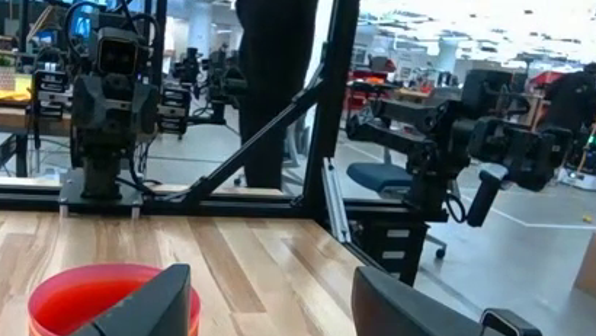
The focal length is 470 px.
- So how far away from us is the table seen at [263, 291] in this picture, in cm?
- Estimated at 53.9cm.
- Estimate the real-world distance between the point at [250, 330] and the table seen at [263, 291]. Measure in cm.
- Estimated: 8.8cm.
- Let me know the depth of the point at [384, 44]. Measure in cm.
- It's 510.9cm away.
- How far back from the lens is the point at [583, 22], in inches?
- Maybe 207.7in.
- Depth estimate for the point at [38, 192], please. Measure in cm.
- 70.5cm from the camera.
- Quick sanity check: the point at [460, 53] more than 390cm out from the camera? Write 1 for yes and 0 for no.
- 1
